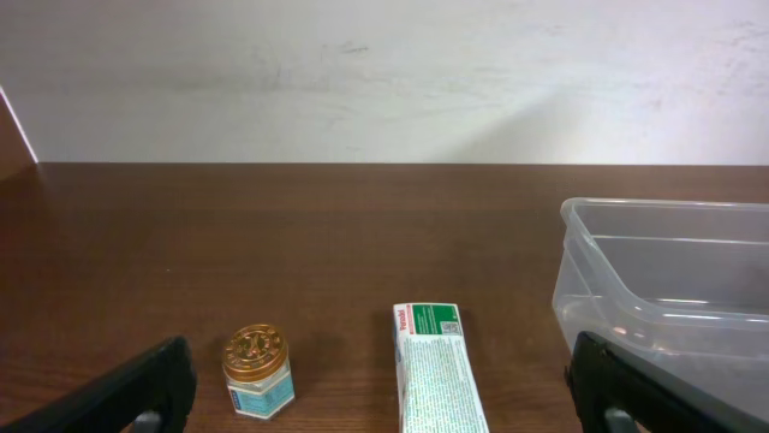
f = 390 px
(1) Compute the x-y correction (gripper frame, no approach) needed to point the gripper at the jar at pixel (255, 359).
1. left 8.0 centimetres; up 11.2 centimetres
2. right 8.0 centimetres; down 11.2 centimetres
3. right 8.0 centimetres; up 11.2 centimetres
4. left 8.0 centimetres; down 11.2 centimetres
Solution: 4.
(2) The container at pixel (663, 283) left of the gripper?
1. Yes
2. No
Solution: 2.
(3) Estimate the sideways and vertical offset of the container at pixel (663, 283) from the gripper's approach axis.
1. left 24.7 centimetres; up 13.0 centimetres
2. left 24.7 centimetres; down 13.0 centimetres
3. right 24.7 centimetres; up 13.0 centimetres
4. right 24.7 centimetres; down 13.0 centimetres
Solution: 4.
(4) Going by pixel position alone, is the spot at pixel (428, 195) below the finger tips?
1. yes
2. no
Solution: 2.
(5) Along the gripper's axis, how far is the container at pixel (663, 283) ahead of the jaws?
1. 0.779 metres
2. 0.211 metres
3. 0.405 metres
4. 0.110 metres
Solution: 2.
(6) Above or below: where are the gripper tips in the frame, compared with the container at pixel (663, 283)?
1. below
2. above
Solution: 1.
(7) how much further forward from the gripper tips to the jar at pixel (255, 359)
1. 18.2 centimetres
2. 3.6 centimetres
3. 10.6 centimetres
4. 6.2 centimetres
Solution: 3.
